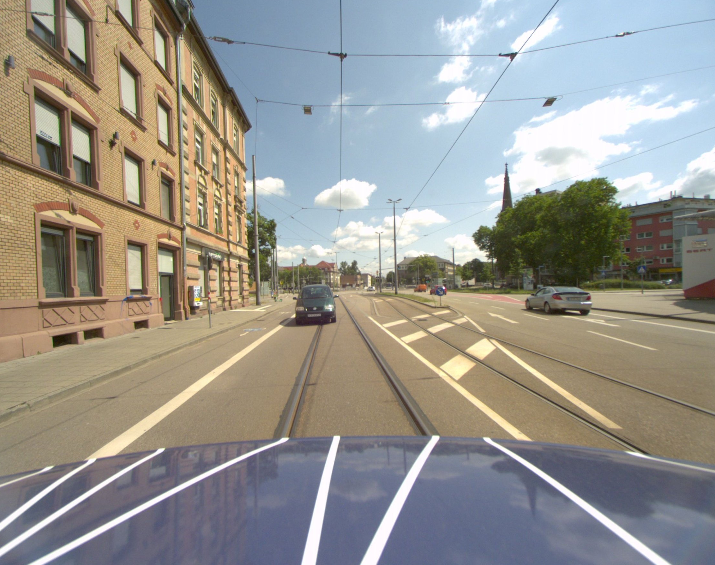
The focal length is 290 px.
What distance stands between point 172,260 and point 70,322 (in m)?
6.15

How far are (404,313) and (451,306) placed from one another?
19.9ft

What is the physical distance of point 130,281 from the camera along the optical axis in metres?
10.2

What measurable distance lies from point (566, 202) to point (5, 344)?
66.4 metres

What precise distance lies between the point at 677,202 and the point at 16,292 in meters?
95.8

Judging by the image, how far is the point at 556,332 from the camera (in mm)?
9919

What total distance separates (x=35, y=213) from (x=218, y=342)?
566cm

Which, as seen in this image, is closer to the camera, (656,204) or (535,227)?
(535,227)

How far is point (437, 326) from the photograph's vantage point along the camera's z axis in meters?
11.1

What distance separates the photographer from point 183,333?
1064cm

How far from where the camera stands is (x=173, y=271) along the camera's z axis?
1319 centimetres

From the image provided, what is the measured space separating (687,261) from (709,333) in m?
19.6

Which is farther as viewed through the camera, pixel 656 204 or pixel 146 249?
pixel 656 204

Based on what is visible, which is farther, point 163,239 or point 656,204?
point 656,204

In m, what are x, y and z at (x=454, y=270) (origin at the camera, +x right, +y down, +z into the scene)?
(23.14, -2.79, 72.85)

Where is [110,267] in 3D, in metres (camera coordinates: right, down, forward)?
(-8.12, -0.50, 9.03)

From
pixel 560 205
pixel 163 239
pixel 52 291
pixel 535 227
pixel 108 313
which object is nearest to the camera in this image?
pixel 52 291

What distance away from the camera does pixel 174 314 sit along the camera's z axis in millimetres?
13748

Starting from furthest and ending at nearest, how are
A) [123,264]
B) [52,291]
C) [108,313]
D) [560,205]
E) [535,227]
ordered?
[535,227] → [560,205] → [123,264] → [108,313] → [52,291]

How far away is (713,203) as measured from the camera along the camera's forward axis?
68.7m

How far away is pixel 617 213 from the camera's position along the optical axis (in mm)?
49750

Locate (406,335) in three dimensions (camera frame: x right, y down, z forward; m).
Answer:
(1.52, 1.71, 9.44)

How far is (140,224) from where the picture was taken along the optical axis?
1058 centimetres
